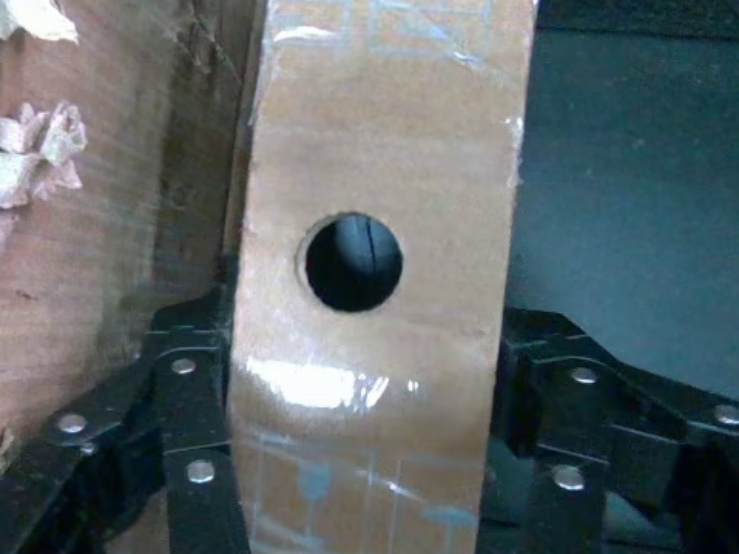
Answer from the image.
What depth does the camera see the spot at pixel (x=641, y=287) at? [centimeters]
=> 34.0 centimeters
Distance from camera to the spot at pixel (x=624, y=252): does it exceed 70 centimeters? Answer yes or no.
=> no
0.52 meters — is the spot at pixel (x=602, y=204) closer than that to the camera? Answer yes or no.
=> yes
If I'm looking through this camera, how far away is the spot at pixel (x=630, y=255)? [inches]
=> 13.4 inches
